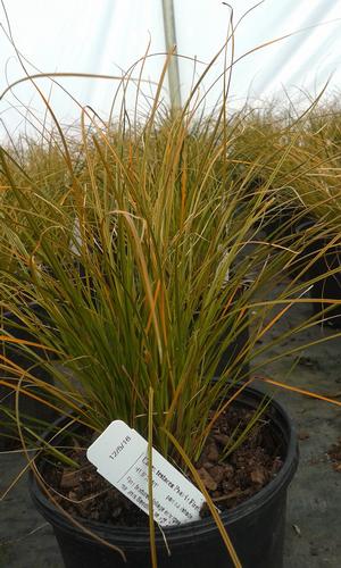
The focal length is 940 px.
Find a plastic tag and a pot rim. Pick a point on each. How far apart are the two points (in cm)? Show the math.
Plastic tag: pixel (133, 475), depth: about 59.1 cm
Pot rim: pixel (197, 524), depth: about 58.1 cm
Gap in the image plane: about 4.9 cm
Depth gap = 59.1 - 58.1 = 1.0 cm
Total distance = sqrt(gap in the image plane^2 + depth gap^2) = sqrt(4.9^2 + 1.0^2) = 5.0 cm
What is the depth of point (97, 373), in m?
0.642
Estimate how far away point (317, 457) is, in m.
0.882
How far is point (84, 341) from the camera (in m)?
0.647
